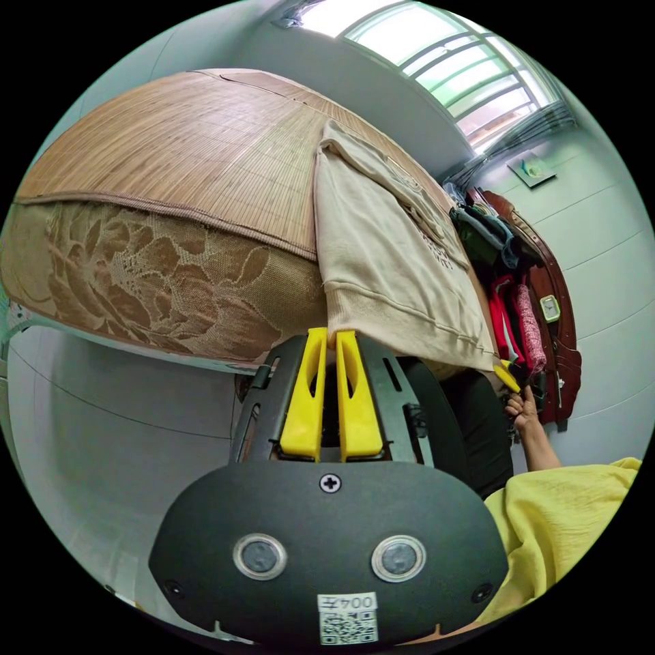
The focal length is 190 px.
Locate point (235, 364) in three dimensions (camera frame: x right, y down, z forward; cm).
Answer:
(-14.7, 4.8, 27.9)

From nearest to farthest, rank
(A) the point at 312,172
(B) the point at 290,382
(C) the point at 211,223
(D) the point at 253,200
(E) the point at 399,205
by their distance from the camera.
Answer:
(B) the point at 290,382 < (C) the point at 211,223 < (D) the point at 253,200 < (A) the point at 312,172 < (E) the point at 399,205

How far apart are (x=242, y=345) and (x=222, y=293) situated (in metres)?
0.072

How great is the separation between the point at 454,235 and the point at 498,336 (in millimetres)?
522

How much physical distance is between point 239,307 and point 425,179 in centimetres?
148.0

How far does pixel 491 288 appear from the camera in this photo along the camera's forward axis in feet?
2.959

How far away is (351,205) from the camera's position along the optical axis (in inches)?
10.96

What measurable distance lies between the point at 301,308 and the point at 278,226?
0.093 m

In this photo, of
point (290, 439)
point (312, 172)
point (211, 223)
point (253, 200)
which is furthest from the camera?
point (312, 172)

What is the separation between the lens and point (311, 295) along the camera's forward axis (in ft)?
0.664

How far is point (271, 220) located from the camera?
181mm

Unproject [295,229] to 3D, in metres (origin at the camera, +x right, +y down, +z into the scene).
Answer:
(-0.038, -0.117, 0.196)

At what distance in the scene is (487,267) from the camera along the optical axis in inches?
34.41

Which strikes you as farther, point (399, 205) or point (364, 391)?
point (399, 205)

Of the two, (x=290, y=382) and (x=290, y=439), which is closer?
(x=290, y=439)

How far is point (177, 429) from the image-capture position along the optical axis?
0.468 m

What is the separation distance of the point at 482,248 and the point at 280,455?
1.241m

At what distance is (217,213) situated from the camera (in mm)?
146

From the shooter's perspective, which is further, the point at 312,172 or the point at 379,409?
the point at 312,172

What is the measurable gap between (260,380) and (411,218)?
535 mm

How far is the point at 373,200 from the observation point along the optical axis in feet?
1.080

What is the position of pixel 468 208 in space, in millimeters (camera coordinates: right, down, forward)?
(789, -712, 785)

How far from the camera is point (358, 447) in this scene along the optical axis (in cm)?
6.1
